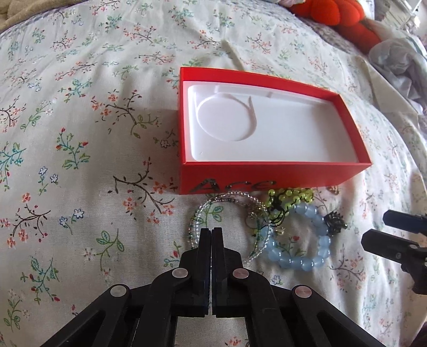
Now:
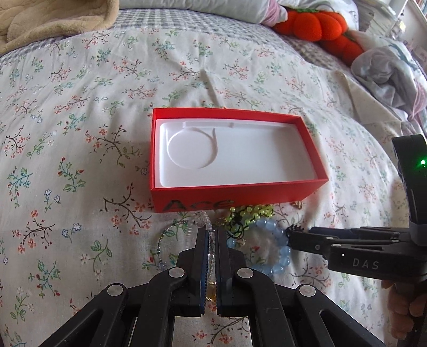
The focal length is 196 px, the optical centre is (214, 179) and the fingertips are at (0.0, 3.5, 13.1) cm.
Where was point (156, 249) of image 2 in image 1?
[181, 240]
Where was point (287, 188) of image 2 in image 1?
[330, 169]
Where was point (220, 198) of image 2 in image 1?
[261, 178]
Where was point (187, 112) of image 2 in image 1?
[219, 75]
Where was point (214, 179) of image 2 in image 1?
[254, 154]
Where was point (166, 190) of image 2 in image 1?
[200, 165]
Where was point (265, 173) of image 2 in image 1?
[308, 152]
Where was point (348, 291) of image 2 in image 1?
[377, 284]
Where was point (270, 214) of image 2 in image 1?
[310, 199]
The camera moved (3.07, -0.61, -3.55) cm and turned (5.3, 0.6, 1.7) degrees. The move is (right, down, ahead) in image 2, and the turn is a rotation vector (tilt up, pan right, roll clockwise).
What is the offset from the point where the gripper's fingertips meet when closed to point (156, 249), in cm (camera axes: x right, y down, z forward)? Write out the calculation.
In image 1: (181, 240)
Lens distortion: too large to triangulate
Estimated depth ≈ 17.4 cm
Right of the camera ≈ -5.6 cm
Down from the camera ≈ 6.7 cm
From the fingertips = (right, down, depth) - fingertips = (-5.6, 6.7, 17.4) - (0.0, 3.5, 13.1) = (-5.6, 3.2, 4.3) cm
If I closed now, would that point be between the fingertips? no
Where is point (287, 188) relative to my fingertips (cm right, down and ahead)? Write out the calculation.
In image 1: (330, 169)
Lens distortion: too large to triangulate
Estimated depth ≈ 18.3 cm
Right of the camera ≈ 7.2 cm
Down from the camera ≈ 0.8 cm
From the fingertips = (right, down, depth) - fingertips = (7.2, 0.8, 18.3) - (0.0, 3.5, 13.1) = (7.2, -2.7, 5.2) cm
If I closed now, would that point be between the fingertips? no
